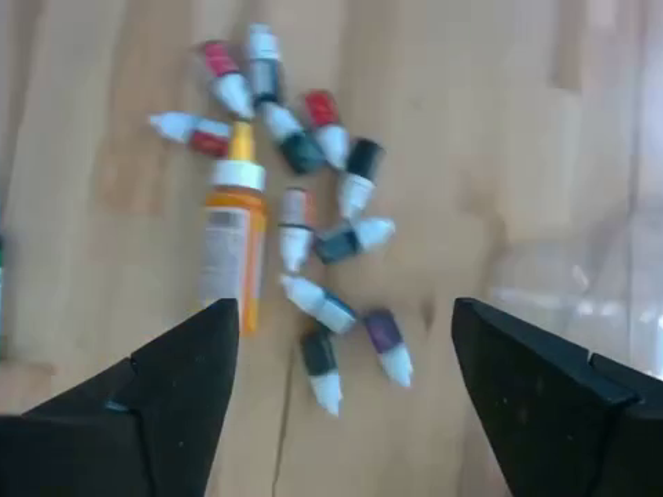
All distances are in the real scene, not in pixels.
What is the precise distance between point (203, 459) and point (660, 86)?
1.310 feet

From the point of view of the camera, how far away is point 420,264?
11.49 inches

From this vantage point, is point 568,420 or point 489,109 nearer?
point 568,420

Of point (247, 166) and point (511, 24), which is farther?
point (511, 24)

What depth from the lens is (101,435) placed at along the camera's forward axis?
0.047m

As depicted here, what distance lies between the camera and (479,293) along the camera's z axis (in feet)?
0.978

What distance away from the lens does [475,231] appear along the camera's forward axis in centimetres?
30.0

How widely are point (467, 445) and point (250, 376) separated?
14.6 centimetres

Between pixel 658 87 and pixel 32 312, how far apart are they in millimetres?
446

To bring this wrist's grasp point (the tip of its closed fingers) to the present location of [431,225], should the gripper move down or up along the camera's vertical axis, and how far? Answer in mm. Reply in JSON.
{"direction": "up", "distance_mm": 33}

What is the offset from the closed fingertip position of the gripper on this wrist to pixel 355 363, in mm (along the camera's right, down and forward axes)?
(8, 53, 170)

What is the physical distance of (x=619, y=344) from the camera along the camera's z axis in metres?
0.314

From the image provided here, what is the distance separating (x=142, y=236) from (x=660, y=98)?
37.4 centimetres

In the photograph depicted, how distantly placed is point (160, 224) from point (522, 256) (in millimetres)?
234

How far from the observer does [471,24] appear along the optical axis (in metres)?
0.311

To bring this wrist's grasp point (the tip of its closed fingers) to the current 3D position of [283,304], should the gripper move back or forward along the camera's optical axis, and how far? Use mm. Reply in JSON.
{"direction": "forward", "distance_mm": 164}

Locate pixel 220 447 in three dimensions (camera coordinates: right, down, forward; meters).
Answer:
(-0.066, 0.118, 0.261)

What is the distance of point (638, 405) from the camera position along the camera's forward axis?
0.063 meters

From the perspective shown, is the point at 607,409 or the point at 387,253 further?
the point at 387,253

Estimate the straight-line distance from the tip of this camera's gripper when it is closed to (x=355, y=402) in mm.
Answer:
186

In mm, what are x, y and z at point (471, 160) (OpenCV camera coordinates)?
(93, -59, 303)

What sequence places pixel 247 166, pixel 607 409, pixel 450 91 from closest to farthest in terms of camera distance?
pixel 607 409, pixel 247 166, pixel 450 91

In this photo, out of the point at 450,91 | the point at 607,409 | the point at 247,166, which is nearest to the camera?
the point at 607,409

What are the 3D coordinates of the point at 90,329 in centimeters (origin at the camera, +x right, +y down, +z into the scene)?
(-13.9, 4.6, 25.2)

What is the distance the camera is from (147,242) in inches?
10.28

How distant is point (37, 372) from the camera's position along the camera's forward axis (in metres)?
0.245

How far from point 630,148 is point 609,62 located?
0.064 metres
